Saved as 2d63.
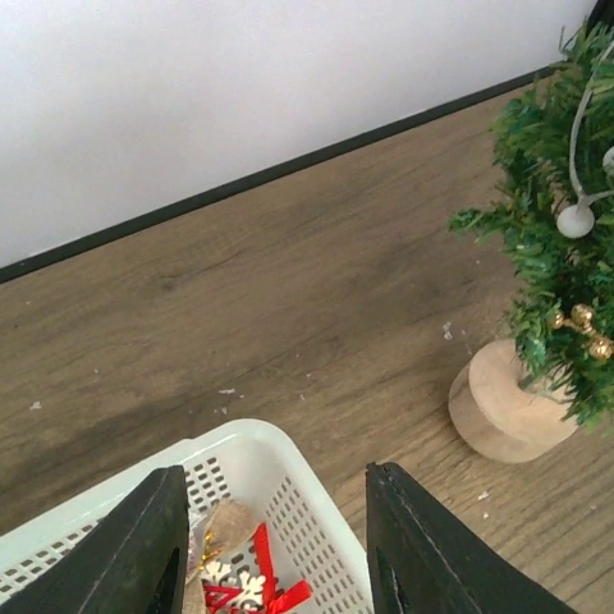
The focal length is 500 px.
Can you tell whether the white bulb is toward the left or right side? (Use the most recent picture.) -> Right.
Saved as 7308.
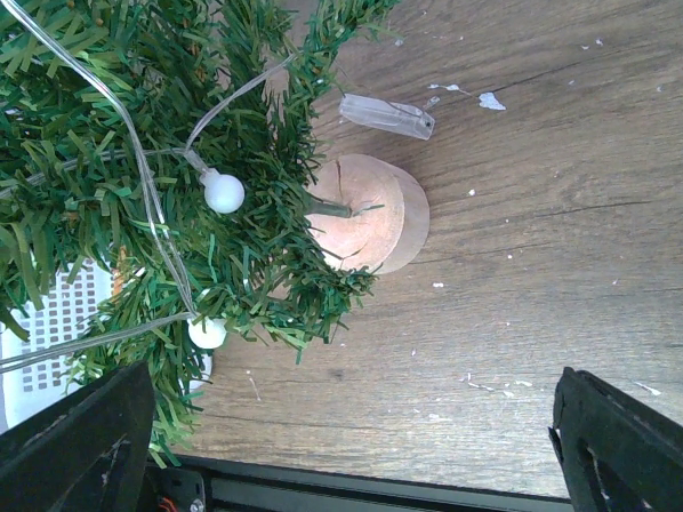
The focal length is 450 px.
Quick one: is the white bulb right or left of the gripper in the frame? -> Left.
